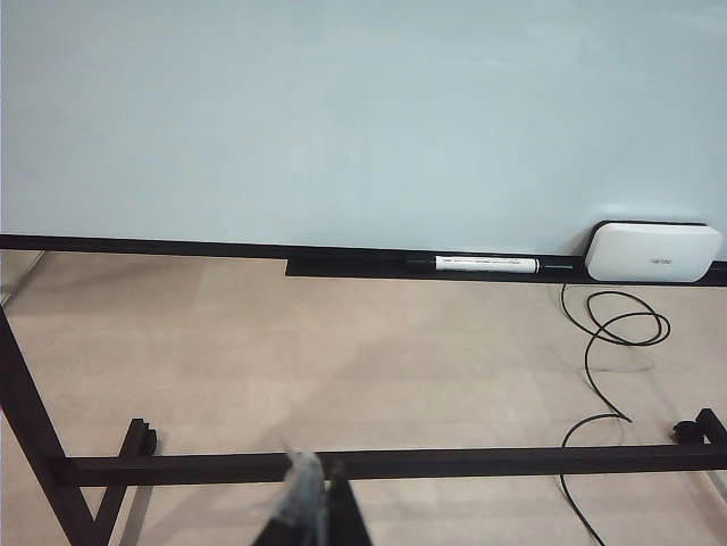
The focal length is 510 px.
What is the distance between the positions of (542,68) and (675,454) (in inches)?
25.51

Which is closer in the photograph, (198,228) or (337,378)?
(198,228)

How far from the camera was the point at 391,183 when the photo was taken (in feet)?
1.59

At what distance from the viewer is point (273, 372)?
1.30 metres

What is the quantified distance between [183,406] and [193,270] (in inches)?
21.77

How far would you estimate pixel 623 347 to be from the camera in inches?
58.01

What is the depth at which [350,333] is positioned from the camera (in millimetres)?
1440

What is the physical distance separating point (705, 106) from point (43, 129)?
0.57 m

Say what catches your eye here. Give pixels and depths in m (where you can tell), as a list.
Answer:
- black stand bar (398, 464): 0.728 m
- black cable (615, 338)

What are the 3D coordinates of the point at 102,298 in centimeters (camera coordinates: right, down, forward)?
(-77.7, 6.9, 148.9)

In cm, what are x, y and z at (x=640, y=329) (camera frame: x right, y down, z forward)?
(79.3, 16.3, 154.2)

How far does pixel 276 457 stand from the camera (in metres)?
0.74

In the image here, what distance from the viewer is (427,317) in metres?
1.52

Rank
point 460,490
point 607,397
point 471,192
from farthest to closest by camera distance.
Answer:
point 607,397 > point 460,490 > point 471,192

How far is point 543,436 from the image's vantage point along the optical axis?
1201 mm

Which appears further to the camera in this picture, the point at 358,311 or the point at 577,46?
the point at 358,311

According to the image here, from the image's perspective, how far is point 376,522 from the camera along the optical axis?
1.00 meters

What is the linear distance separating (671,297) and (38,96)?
70.32 inches
